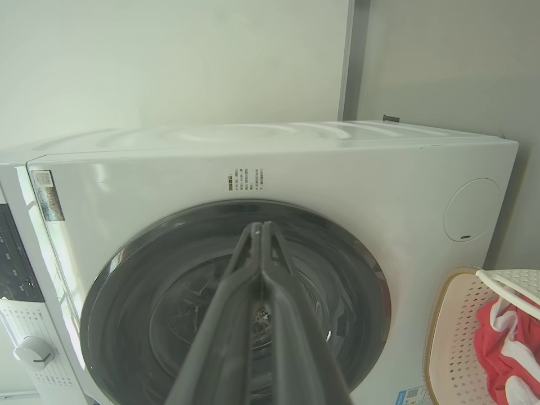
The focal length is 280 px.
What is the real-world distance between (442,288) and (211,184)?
394 mm

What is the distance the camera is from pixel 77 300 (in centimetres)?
40.8

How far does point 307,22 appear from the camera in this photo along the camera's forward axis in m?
0.86

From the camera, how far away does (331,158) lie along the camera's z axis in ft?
1.27

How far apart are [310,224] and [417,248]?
7.59 inches

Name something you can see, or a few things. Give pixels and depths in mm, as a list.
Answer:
- basket (453,338): 442 mm

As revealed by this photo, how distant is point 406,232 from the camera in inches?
16.88

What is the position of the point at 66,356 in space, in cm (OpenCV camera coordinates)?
(-35.6, 26.8, 45.8)

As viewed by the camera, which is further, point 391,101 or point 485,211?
point 391,101

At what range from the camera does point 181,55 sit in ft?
2.73

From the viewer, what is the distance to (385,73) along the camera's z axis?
82.4cm

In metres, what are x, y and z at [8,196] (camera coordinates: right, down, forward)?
(-0.367, -0.009, 0.384)

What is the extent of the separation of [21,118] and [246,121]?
65.5cm

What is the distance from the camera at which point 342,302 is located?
0.44 m

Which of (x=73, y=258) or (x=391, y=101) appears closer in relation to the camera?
(x=73, y=258)

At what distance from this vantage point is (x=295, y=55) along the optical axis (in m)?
0.88

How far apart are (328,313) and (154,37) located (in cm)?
85.1
